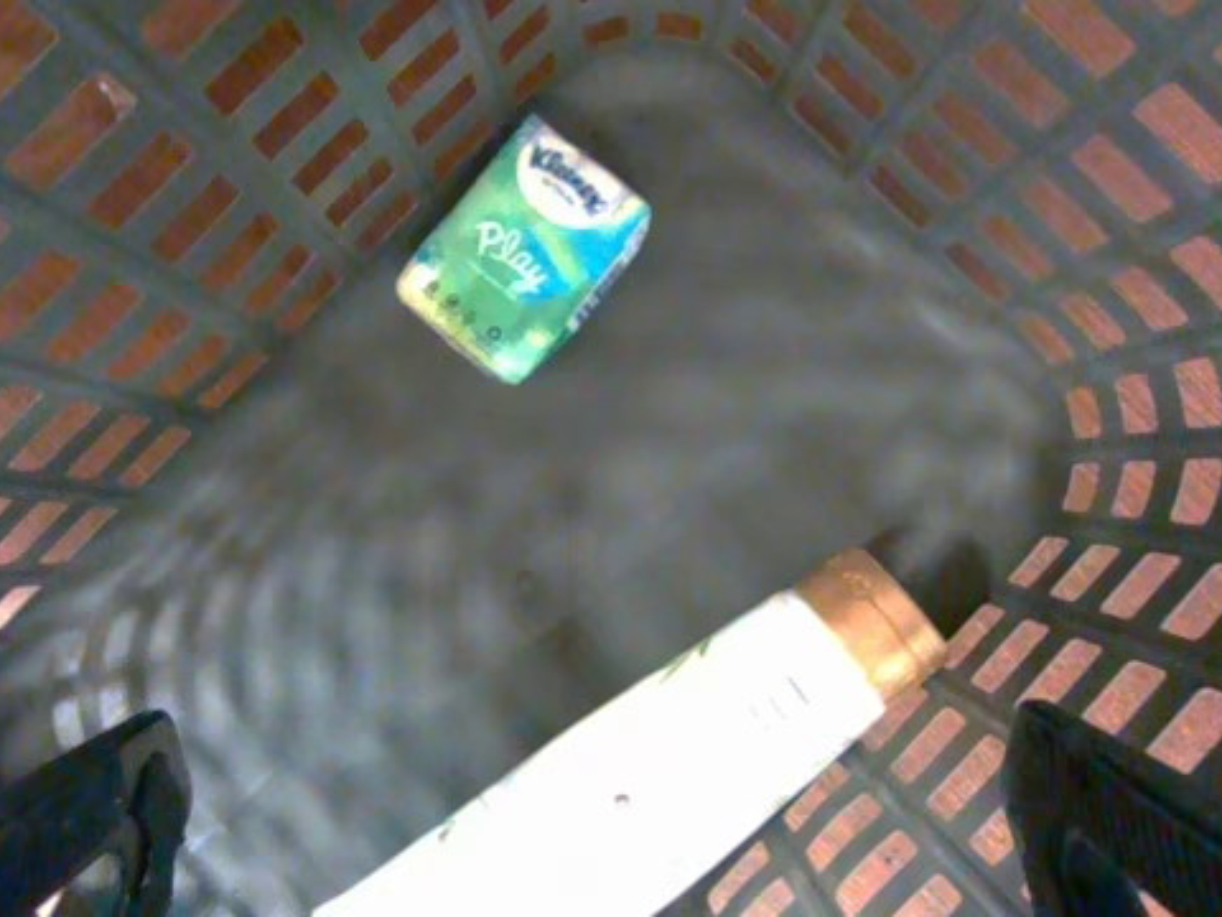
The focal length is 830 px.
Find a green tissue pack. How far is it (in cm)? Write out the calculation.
Location: (525, 248)
Edge pixels: (450, 346), (600, 165)
Size in pixels = √((600 - 450)² + (346 - 165)²) = 235 px
True size ≈ 7.6 cm
Distance = focal length × true size / size in pixels = 830 × 7.6 / 235 = 26.8 cm
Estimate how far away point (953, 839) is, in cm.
20.8
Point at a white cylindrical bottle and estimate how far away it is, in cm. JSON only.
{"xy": [650, 762], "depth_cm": 25.4}
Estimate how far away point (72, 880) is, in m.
0.080
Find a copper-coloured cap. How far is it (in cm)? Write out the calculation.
Location: (874, 625)
Edge pixels: (828, 561), (923, 681)
Size in pixels = √((923 - 828)² + (681 - 561)²) = 153 px
True size ≈ 4.5 cm
Distance = focal length × true size / size in pixels = 830 × 4.5 / 153 = 24.4 cm
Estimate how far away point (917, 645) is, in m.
0.250
